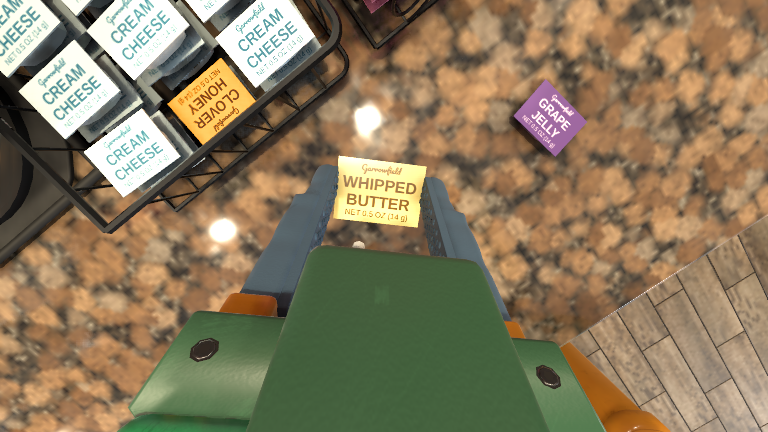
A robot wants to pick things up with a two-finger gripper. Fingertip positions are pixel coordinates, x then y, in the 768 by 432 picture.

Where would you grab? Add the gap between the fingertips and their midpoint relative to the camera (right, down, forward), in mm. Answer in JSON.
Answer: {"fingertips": [[517, 147], [566, 92]], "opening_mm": 59, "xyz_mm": [134, -81, 246]}

